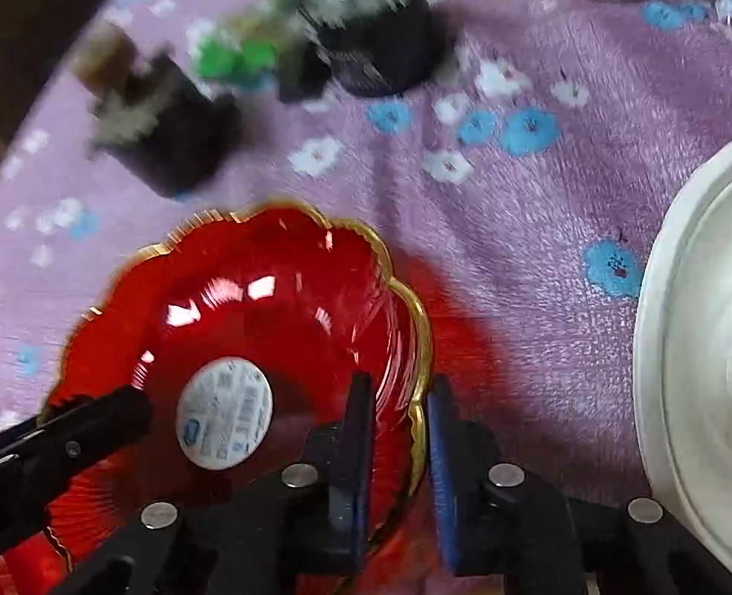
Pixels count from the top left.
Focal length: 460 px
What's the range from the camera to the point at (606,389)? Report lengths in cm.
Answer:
13.8cm.
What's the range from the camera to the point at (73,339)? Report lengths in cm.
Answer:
16.4cm.
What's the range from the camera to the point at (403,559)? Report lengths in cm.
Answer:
14.1cm.
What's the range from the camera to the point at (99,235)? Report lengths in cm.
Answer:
24.6cm.
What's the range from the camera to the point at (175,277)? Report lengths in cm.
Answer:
17.7cm.
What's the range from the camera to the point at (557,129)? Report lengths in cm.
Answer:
17.4cm.
